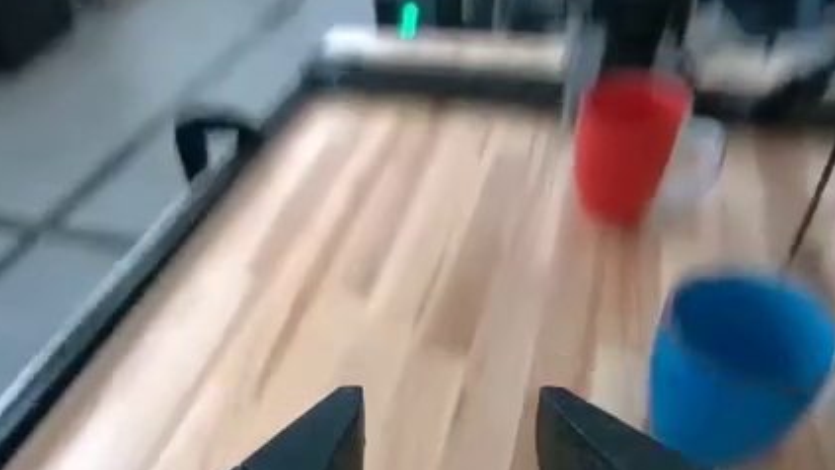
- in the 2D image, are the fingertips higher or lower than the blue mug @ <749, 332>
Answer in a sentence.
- The fingertips are lower in the 2D image.
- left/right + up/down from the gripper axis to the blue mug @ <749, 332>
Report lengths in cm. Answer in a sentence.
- The alignment correction needed for the blue mug @ <749, 332> in the gripper frame is 19.4 cm right and 8.7 cm down.
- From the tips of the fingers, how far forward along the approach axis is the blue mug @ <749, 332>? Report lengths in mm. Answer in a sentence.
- In the gripper's forward direction, the gap from the tips to the blue mug @ <749, 332> measures 250 mm.
